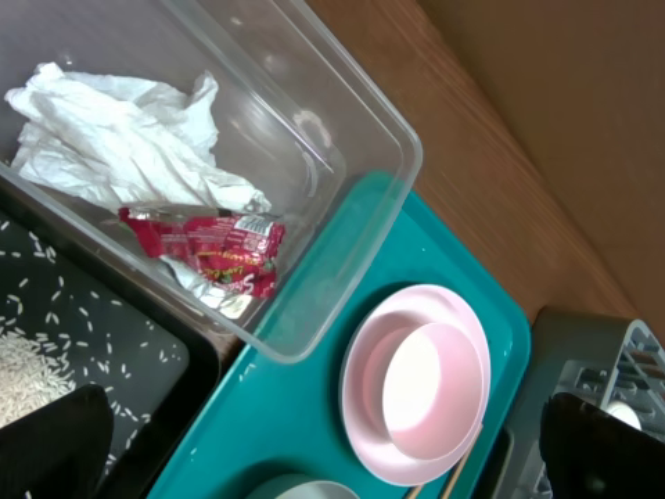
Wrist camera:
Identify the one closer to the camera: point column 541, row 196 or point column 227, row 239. Point column 227, row 239.
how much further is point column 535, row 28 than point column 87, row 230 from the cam 174 mm.
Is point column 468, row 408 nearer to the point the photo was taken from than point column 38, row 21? Nope.
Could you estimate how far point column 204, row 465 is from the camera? 332 mm.
